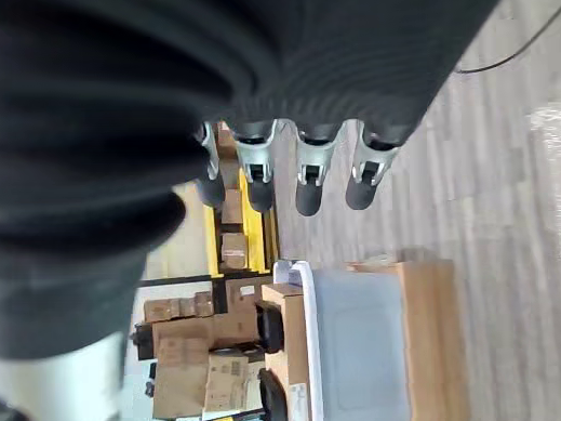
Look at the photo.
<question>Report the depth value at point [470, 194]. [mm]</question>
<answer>1020 mm</answer>
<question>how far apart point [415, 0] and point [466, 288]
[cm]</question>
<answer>113.9 cm</answer>
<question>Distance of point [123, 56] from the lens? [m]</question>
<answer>0.058 m</answer>
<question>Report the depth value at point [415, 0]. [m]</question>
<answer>0.069 m</answer>
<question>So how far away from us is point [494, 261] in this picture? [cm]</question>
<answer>94.3 cm</answer>
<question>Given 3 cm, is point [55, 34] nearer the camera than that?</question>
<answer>nope</answer>
